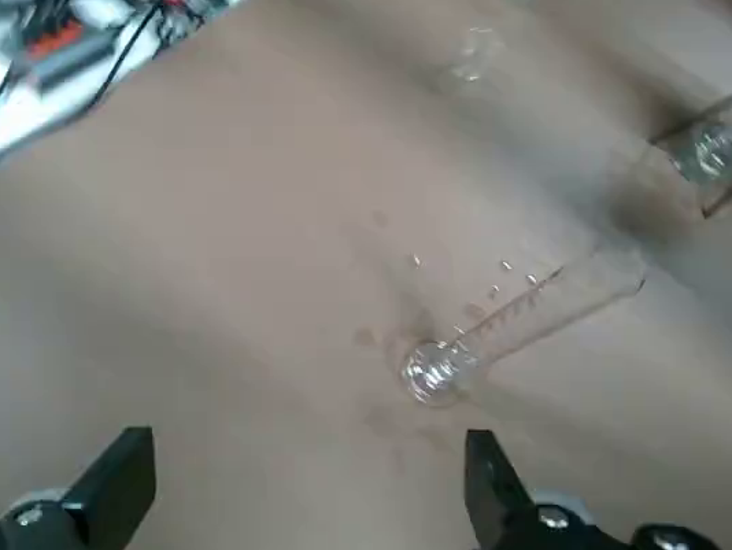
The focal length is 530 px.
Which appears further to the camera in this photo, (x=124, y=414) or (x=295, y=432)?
(x=295, y=432)

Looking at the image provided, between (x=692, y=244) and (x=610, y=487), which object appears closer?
(x=610, y=487)

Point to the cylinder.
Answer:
(503, 320)

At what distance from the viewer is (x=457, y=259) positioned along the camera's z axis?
541mm

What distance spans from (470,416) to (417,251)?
163 mm

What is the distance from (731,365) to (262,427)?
1.657 feet

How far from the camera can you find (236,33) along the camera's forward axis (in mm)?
577

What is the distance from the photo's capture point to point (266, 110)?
1.793ft

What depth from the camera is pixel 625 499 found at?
488mm

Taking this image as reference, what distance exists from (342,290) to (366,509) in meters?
0.185

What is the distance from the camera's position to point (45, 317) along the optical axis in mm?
403

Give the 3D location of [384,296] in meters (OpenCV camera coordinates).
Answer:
(0.017, 0.020, 0.500)

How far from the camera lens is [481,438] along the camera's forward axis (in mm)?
133

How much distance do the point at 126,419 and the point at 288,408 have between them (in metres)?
0.123

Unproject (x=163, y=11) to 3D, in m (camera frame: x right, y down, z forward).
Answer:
(-0.221, -0.287, 0.561)

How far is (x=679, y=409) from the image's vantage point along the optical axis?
54.6 cm

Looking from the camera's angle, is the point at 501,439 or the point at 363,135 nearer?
the point at 501,439

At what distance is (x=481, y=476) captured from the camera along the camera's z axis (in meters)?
0.121
